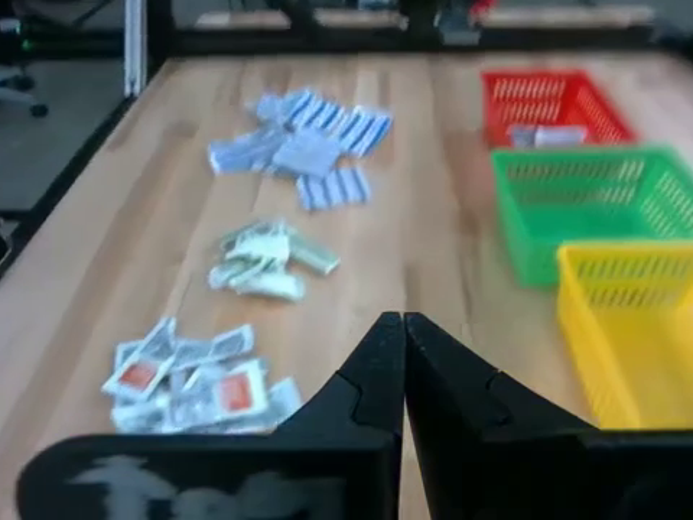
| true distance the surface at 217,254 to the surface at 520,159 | 26 centimetres. |
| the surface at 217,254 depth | 39 centimetres. |
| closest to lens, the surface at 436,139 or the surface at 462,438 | The surface at 462,438. |
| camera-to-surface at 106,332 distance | 34 centimetres. |
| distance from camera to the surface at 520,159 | 38 centimetres. |
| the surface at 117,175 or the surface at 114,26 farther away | The surface at 114,26. |
